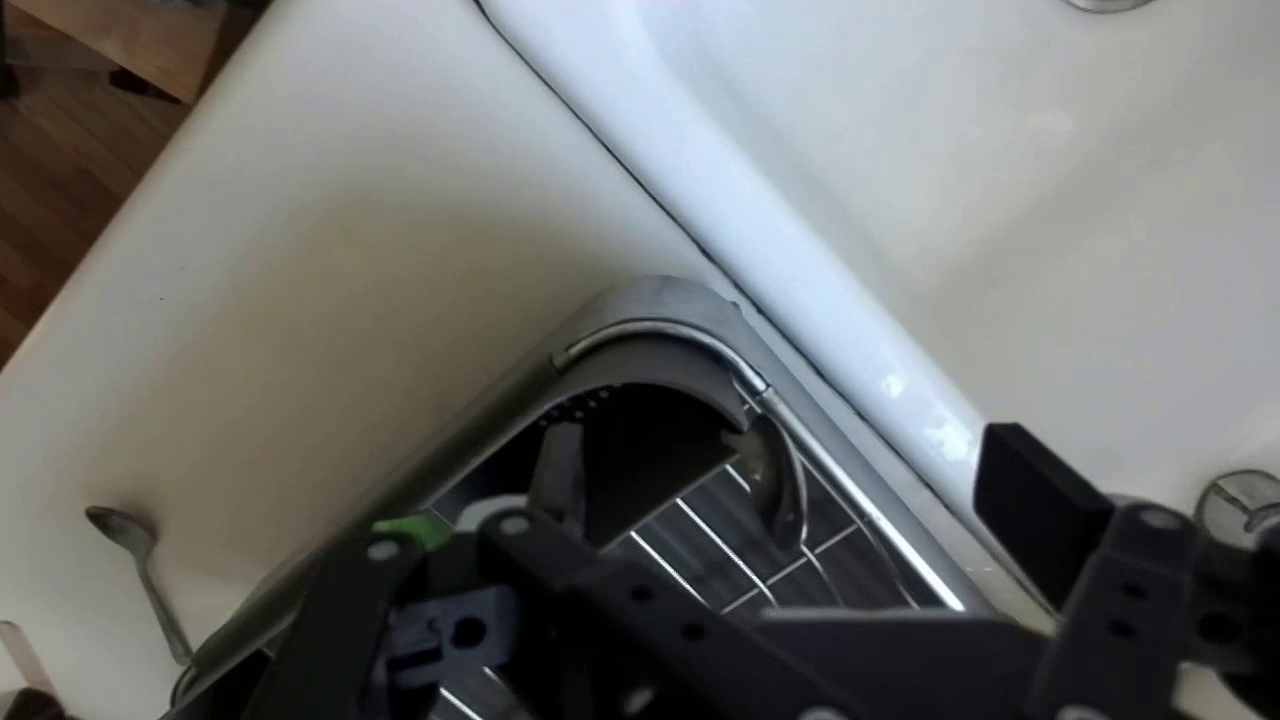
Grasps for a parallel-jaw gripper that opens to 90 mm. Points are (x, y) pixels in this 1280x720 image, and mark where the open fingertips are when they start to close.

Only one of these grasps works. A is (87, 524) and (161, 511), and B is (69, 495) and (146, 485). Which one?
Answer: A

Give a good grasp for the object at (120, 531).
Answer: [[87, 533], [166, 510]]

